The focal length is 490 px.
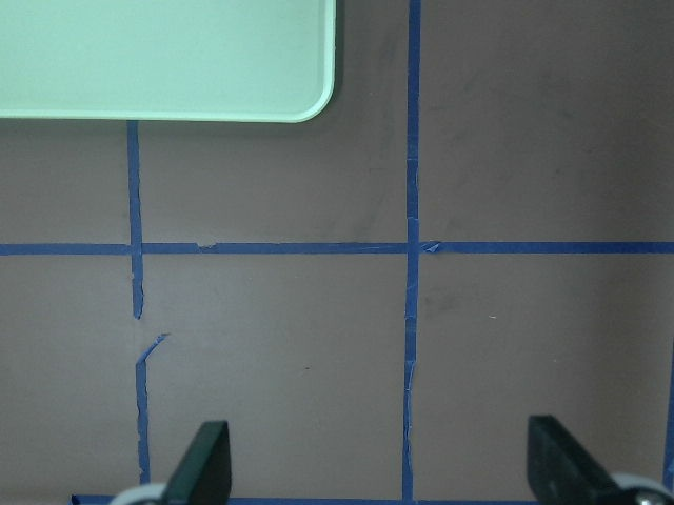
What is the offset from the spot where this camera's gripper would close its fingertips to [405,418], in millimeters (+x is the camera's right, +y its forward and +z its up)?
(49, 283, -91)

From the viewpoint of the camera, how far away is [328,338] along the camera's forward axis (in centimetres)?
43.7

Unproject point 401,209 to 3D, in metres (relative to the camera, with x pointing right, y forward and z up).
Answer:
(0.055, 0.423, 0.038)

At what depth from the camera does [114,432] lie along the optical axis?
0.45 metres

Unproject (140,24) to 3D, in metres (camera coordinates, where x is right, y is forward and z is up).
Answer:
(-0.166, 0.408, 0.192)

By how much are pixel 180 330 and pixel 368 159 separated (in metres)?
0.23

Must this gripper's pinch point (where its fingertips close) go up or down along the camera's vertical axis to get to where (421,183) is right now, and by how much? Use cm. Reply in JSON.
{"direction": "up", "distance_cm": 11.9}

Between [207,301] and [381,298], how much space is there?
0.507ft

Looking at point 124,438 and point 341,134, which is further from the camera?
point 124,438

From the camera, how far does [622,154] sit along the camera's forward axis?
414 millimetres

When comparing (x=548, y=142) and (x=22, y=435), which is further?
(x=22, y=435)

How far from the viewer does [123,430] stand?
450 millimetres

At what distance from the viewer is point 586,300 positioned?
0.43 metres

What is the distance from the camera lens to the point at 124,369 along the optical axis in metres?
0.44

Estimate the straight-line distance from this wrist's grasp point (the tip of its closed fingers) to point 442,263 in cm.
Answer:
28.3

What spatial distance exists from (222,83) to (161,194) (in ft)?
0.36

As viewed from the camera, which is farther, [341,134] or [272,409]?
[272,409]

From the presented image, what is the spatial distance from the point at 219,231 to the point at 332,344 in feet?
0.46

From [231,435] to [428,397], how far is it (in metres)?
0.18

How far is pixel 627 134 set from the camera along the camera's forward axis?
41.2 cm

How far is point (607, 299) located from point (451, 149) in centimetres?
19.0

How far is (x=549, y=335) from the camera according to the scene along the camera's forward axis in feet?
1.42

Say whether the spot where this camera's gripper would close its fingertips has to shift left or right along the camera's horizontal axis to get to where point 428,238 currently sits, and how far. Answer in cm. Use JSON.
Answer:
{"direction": "right", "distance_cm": 6.6}

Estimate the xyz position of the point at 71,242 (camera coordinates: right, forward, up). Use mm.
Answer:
(-237, 432, 10)

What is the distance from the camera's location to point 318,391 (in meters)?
0.44
